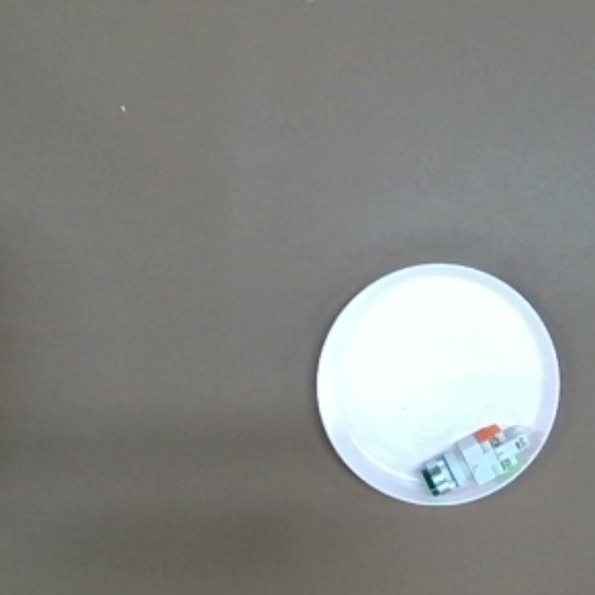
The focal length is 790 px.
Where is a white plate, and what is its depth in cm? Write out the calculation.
Position in the image: (438, 352)
Edges: (317, 384), (559, 384)
Size in the image = 559 - 317 = 242 px
Actual size ≈ 18.5 cm
Depth = focal length × actual size / size in the image = 790 × 18.5 / 242 = 60.4 cm
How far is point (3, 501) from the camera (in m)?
0.627
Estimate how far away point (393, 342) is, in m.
0.614
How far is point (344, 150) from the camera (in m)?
0.612
